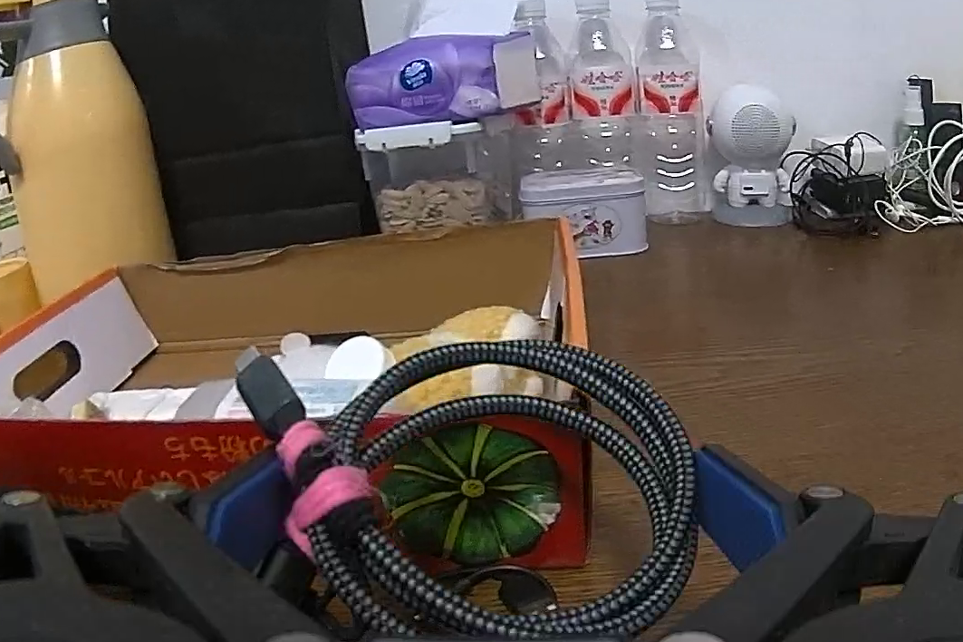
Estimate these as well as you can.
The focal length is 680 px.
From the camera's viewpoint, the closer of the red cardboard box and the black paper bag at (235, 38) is the red cardboard box.
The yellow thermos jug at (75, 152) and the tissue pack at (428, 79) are 297 mm apart.
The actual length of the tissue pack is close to 161 mm.
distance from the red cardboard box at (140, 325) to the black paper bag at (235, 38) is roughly 279 mm
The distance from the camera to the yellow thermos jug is 459 mm.
